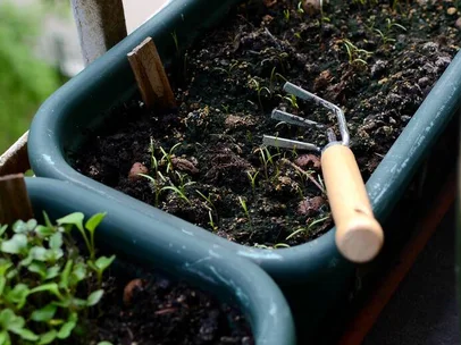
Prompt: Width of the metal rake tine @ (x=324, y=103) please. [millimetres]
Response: About 5 mm, judging by the image.

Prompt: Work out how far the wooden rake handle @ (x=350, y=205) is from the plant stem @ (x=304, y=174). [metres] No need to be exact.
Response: 0.13 m or so.

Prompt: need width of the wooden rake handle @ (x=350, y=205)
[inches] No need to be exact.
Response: Roughly 1 in.

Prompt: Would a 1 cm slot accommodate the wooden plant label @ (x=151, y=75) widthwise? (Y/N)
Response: N

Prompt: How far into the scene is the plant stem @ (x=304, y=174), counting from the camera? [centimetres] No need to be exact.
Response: Its depth is about 92 cm.

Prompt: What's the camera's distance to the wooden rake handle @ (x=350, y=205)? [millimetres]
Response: It's roughly 798 mm from the lens.

